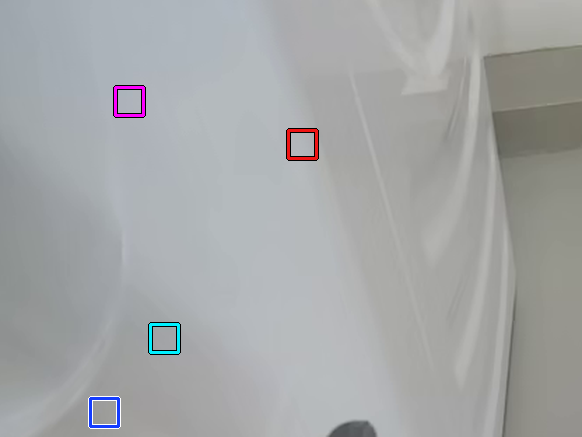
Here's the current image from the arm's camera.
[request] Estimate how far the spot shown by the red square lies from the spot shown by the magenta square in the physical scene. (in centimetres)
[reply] As the crow flies, the spot shown by the magenta square to the spot shown by the red square is 6.1 cm.
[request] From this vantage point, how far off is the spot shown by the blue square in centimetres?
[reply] As far as I can tell, the spot shown by the blue square is 37.8 cm from the camera.
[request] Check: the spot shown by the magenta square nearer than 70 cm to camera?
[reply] yep
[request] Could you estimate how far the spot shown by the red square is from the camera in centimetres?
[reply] The spot shown by the red square is at a depth of 26.5 cm.
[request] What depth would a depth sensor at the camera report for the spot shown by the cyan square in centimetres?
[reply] Looking through the camera, the spot shown by the cyan square is about 33.6 cm away.
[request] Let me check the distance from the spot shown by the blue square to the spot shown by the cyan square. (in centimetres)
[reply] Going straight from the spot shown by the blue square to the spot shown by the cyan square covers 7.2 cm.
